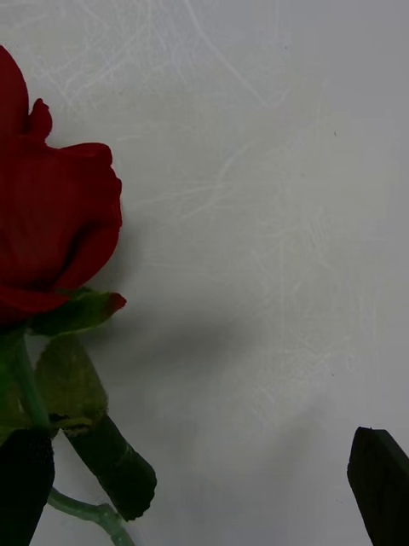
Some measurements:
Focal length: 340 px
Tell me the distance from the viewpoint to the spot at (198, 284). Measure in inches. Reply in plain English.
The camera is separated from the spot at (198, 284) by 5.3 inches.
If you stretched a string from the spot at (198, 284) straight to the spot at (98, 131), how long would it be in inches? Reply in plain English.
Between the spot at (198, 284) and the spot at (98, 131), the distance is 2.7 inches.
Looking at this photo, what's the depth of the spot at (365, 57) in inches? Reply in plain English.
Relative to the camera, the spot at (365, 57) sits at a depth of 5.2 inches.
